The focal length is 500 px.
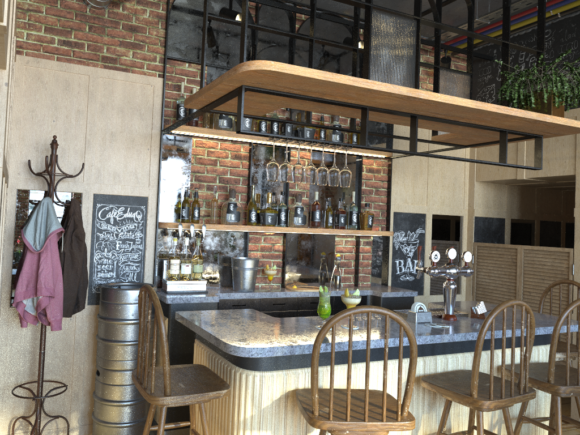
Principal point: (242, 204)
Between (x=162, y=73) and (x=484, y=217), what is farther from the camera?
(x=484, y=217)

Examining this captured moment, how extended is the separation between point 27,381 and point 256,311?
63.8 inches

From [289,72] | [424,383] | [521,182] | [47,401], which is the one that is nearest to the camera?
[289,72]

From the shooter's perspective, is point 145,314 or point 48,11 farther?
point 48,11

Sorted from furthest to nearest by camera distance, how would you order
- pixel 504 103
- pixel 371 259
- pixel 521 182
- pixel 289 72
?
pixel 521 182, pixel 371 259, pixel 504 103, pixel 289 72

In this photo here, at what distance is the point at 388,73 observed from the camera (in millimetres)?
2735

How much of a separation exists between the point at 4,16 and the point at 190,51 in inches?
99.1

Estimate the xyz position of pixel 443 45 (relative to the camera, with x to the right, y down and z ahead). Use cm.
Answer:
(181, -144, 452)

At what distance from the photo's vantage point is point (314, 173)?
2.51 m

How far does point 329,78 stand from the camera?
7.28ft

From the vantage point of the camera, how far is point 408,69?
279cm

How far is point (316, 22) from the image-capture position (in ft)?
13.9

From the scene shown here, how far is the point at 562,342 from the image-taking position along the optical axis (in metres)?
3.44

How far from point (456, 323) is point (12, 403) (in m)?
2.79

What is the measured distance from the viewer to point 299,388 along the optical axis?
2264 mm

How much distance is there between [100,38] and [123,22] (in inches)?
8.2

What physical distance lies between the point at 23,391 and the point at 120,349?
2.40 ft

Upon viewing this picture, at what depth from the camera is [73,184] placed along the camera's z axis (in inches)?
134

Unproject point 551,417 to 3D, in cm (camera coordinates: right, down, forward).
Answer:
(172, 118, 278)

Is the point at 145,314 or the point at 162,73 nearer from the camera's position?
the point at 145,314

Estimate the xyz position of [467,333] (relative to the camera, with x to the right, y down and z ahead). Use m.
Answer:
(1.15, 0.66, 2.55)

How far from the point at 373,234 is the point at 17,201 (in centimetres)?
278

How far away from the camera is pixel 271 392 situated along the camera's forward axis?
7.23 feet
